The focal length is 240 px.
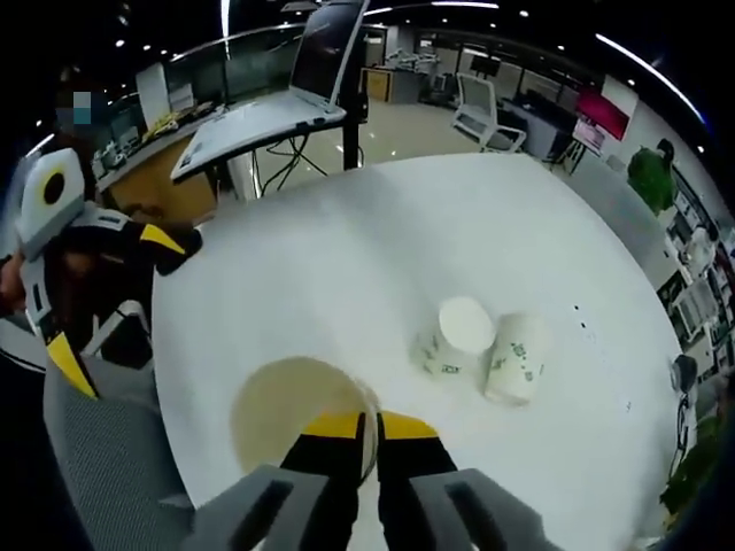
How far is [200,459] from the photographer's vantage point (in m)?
0.166

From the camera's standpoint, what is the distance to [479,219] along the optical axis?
395 millimetres

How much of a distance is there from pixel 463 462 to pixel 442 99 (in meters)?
5.331

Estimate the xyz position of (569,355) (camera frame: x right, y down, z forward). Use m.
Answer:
(0.292, 0.091, 0.252)

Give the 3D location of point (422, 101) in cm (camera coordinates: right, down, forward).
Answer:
(104.8, -375.5, 353.1)

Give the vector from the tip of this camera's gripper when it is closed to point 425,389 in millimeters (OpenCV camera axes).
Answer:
(48, 45, 105)

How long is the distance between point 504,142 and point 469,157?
1.327 m

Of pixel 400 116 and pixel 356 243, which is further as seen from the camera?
pixel 400 116

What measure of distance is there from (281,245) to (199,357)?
0.645ft

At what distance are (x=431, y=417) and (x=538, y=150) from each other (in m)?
3.987

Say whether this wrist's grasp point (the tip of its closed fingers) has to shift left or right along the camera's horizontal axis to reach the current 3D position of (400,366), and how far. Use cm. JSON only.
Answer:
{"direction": "right", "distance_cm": 2.2}

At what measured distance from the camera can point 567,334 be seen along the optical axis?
0.271 meters

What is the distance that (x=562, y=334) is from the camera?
0.271 metres

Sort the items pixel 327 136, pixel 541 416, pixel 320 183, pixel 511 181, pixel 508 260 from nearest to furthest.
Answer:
pixel 541 416 < pixel 508 260 < pixel 320 183 < pixel 511 181 < pixel 327 136

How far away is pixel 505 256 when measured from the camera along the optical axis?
34.7 centimetres

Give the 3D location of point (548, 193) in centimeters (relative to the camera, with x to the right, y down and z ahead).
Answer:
(52.9, -29.4, 51.8)

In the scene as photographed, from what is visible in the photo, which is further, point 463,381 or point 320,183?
point 320,183

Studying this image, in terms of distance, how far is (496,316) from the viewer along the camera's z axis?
28.4 centimetres

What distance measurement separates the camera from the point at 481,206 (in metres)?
0.422

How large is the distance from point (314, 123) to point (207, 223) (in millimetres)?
269

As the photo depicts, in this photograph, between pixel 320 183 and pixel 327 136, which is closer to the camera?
pixel 320 183

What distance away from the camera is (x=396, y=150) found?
2120 mm

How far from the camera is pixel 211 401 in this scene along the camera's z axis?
0.679 ft

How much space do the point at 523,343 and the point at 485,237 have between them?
0.749ft

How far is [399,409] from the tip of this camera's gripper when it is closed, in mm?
113

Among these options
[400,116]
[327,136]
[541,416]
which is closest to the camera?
[541,416]

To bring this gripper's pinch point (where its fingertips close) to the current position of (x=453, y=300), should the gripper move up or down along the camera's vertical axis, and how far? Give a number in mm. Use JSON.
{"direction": "up", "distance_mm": 49}
